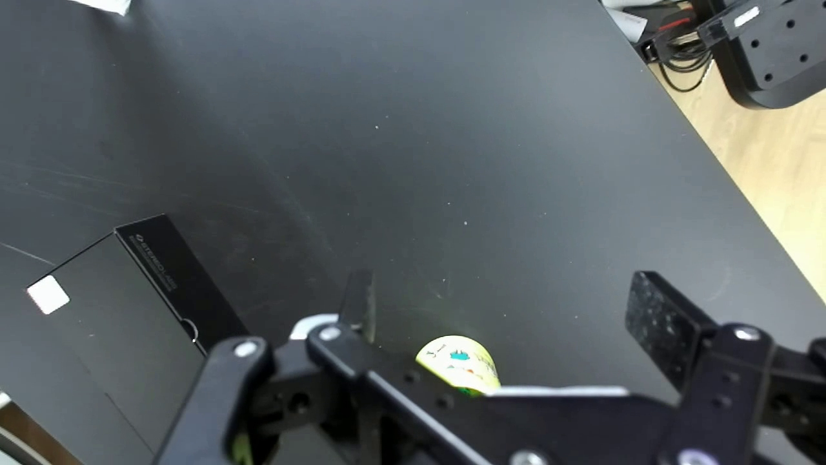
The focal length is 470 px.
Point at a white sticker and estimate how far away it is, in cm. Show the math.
Location: (48, 295)
Opposite edges: (38, 280), (57, 309)
Size in the image = √((57 - 38)² + (309 - 280)²) = 35 px
True size ≈ 2.8 cm
Depth = focal length · true size / size in the image = 470 · 2.8 / 35 = 37.6 cm
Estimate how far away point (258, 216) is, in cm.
45.5
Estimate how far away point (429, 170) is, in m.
0.442
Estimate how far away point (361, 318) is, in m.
0.127
